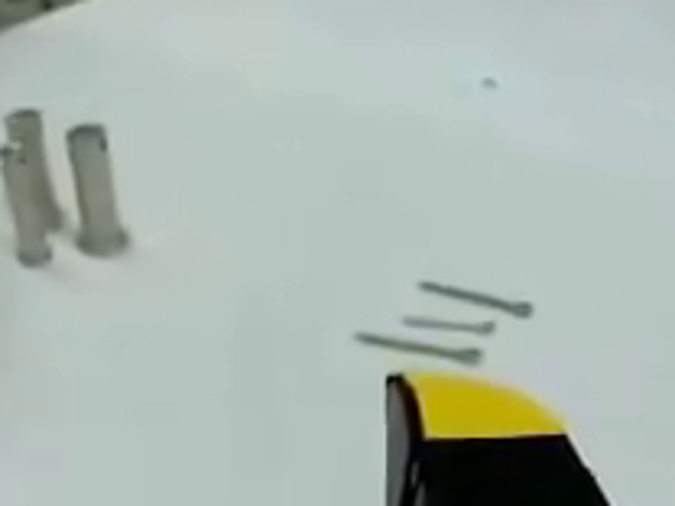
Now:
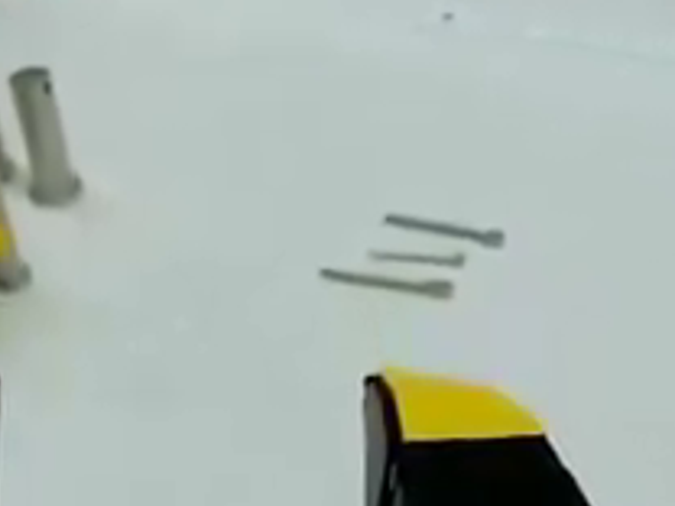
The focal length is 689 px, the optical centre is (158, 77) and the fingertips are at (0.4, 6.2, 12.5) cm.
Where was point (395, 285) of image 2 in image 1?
[427, 350]
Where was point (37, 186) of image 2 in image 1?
[85, 237]
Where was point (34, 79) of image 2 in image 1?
[89, 136]
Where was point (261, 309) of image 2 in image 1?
[292, 365]
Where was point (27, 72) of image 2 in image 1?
[83, 129]
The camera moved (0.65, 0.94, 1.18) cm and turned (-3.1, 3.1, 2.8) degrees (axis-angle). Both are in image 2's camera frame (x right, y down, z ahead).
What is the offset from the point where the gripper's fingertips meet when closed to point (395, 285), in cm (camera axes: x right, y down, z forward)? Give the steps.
Match in image 1: (427, 350)
Lens distortion: too large to triangulate
Depth by eye ~ 24.5 cm
Right of the camera ~ 9.1 cm
Down from the camera ~ 8.0 cm
From the fingertips = (right, down, depth) - fingertips = (9.1, 8.0, 24.5) - (0.4, 6.2, 12.5) = (8.7, 1.8, 12.0) cm
Between the fingers? no
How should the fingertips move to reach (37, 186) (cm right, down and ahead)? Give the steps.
Match in image 1: (85, 237)
Lens distortion: too large to triangulate
Depth by eye ~ 32.6 cm
Right of the camera ~ -5.8 cm
Down from the camera ~ 5.3 cm
From the fingertips = (right, down, depth) - fingertips = (-5.8, 5.3, 32.6) - (0.4, 6.2, 12.5) = (-6.2, -0.9, 20.1) cm
Between the fingers? no
